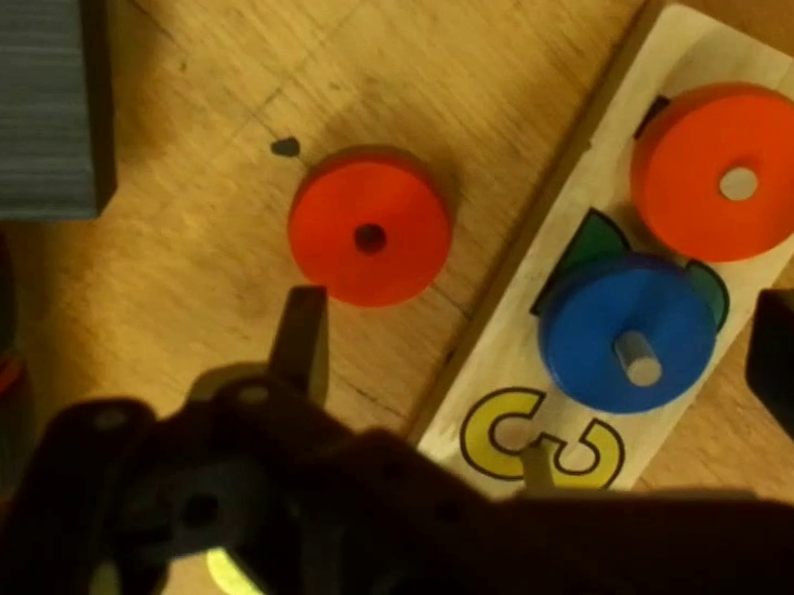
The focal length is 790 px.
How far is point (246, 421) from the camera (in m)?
0.108
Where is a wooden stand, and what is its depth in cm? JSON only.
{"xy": [499, 409], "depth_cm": 18.8}
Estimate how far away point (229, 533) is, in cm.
11.6
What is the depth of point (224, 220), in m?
0.185
